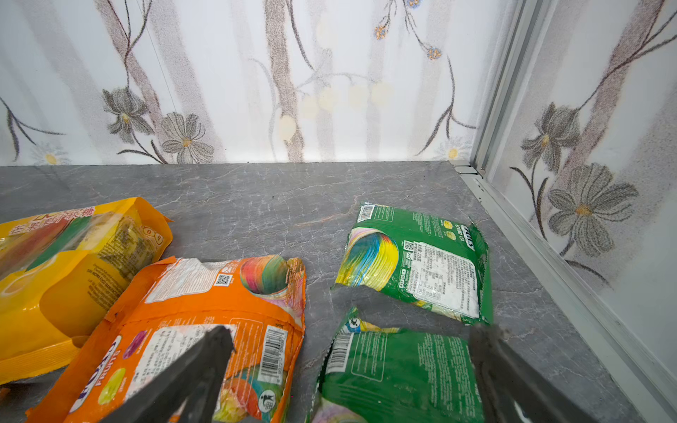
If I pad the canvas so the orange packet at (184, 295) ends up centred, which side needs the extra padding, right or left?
Left.
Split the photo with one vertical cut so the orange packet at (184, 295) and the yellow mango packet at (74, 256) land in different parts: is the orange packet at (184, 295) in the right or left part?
Right.
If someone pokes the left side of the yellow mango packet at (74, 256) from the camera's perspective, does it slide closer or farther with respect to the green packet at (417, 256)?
Closer.
